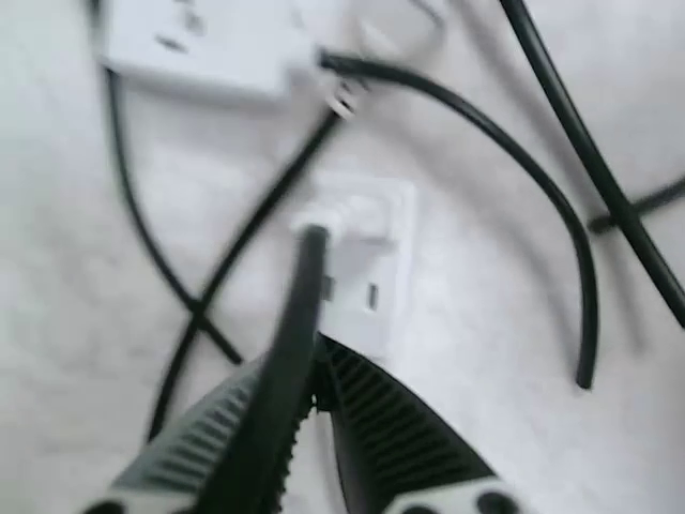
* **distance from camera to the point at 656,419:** 14.2 cm
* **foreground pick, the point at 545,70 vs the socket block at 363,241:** the point at 545,70
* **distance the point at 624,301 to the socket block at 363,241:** 7.7 cm
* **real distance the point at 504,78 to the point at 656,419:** 10.8 cm
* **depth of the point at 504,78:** 13.6 cm
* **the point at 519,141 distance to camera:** 13.7 cm
